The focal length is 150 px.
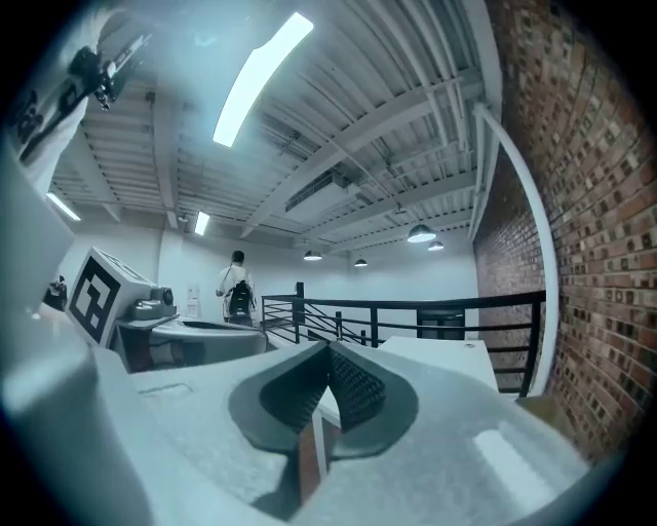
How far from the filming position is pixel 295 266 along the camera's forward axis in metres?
5.70

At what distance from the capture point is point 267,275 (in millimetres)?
4883

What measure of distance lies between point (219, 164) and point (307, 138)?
4.769 feet

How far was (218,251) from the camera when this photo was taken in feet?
12.69

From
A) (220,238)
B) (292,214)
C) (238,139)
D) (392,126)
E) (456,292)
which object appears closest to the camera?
(392,126)

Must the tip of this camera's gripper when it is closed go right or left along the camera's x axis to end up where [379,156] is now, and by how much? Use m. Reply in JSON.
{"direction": "right", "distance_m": 0.748}

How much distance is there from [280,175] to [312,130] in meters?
1.01

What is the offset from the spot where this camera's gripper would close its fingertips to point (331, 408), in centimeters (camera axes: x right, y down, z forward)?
(0.7, 42.0, 29.3)

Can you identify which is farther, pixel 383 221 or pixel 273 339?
pixel 383 221

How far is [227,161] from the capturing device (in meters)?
1.85

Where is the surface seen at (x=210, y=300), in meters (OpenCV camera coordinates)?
(-3.251, 0.983, 3.525)

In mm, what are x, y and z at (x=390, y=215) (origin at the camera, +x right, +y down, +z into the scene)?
(1692, -1393, 4138)

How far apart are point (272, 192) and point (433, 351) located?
333.3 centimetres

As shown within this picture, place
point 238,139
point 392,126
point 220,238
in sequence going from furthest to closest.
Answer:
point 220,238 → point 238,139 → point 392,126

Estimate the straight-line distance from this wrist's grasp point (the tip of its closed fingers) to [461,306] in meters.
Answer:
1.38

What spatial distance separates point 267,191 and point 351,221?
2.10m

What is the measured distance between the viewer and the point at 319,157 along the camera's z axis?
184.0 cm

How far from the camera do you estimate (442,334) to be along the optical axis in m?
5.41

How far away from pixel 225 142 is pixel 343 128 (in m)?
1.38

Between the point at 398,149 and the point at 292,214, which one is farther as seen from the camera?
the point at 292,214

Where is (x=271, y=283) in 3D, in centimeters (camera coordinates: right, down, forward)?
(-197.7, 62.6, 493.3)

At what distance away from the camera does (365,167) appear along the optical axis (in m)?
2.27

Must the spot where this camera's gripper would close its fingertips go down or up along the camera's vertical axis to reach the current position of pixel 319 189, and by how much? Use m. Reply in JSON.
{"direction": "up", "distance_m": 1.282}

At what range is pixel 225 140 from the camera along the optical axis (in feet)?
3.21

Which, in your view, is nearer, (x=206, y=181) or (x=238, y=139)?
(x=238, y=139)

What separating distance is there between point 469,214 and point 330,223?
4.14 meters

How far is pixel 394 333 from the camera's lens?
619.0cm
